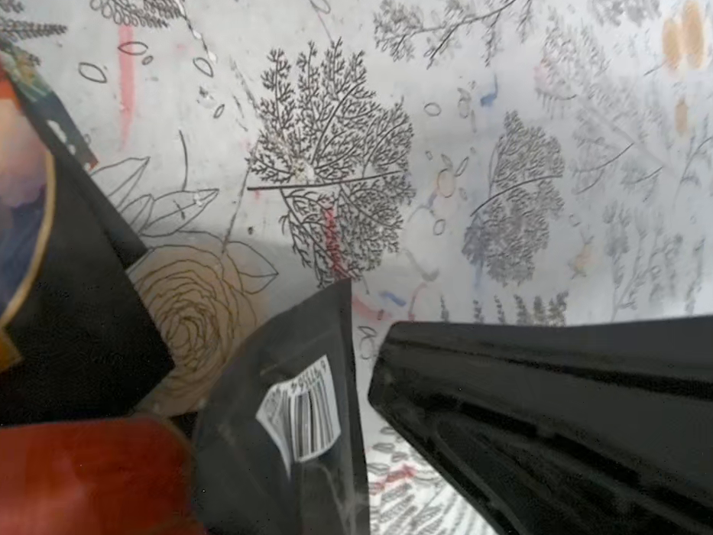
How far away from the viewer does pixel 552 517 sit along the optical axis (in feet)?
0.39

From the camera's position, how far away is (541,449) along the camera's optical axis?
0.10m

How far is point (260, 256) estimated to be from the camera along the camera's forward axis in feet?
0.40

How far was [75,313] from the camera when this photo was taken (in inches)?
3.14

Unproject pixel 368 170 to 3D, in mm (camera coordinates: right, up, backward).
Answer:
(3, 26, -147)

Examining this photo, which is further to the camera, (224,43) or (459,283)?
(459,283)

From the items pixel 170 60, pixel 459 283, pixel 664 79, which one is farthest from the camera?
pixel 664 79

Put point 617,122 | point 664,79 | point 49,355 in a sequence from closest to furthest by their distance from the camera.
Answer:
point 49,355
point 617,122
point 664,79

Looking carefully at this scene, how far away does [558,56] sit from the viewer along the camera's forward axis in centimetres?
22.2

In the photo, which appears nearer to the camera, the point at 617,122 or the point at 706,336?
the point at 706,336

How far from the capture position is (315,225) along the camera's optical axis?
134mm

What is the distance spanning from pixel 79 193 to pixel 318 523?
0.06 metres

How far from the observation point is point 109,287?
8.4 cm

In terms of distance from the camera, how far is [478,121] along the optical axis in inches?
7.21

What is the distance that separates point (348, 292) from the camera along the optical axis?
134mm

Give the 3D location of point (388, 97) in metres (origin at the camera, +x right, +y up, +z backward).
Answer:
(0.009, 0.047, -0.151)

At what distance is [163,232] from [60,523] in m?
0.05

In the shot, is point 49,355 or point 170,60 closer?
point 49,355

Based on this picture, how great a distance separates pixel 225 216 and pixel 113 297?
0.04 m

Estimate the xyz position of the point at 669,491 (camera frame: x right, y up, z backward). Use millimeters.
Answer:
(47, -31, -93)

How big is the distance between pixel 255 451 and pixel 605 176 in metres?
0.23

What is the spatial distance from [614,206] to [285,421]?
227 mm

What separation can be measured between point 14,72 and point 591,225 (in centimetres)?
23.6
